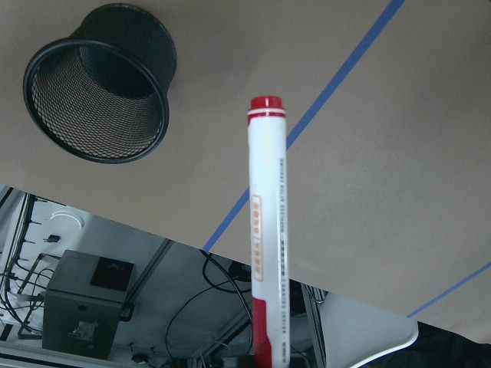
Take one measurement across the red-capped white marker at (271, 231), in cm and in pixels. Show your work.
Real span ~ 1.3 cm
Edge pixels: (250, 232), (286, 231)
Apparent span = sqrt((286 - 250)**2 + (232 - 231)**2) = 36 px
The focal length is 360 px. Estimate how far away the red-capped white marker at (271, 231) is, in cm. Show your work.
Depth = focal length * real span / apparent span = 360 * 1.3 / 36 = 13.0 cm
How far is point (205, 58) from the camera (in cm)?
32.0
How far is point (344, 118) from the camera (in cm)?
36.6
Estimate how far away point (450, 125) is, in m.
0.379
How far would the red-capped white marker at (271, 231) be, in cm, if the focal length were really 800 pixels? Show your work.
Depth = focal length * real span / apparent span = 800 * 1.3 / 36 = 28.9 cm
